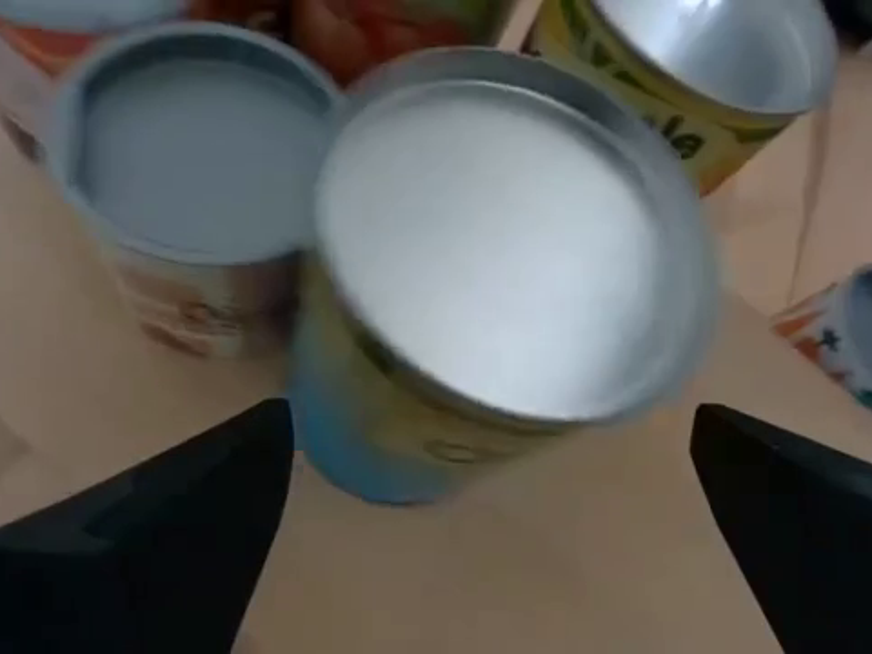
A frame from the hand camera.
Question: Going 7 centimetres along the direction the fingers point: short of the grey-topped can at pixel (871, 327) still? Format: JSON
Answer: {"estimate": true}

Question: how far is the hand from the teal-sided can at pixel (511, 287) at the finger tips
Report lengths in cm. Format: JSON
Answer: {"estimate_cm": 3.7}

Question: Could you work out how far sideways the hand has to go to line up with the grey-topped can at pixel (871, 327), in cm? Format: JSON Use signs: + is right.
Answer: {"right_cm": 16.4}

